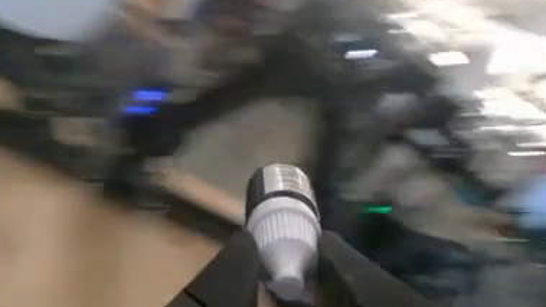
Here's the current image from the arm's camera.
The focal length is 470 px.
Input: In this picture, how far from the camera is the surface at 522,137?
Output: I'd say 344.3 cm.
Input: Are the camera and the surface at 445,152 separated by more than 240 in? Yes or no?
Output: No.
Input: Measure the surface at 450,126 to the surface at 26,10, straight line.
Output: roughly 346.2 cm
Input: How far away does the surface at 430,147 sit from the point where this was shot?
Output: The surface at 430,147 sits about 352.4 cm away.
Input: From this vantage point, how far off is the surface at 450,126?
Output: I'd estimate 349.2 cm.
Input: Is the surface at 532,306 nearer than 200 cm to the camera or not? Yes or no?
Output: No.
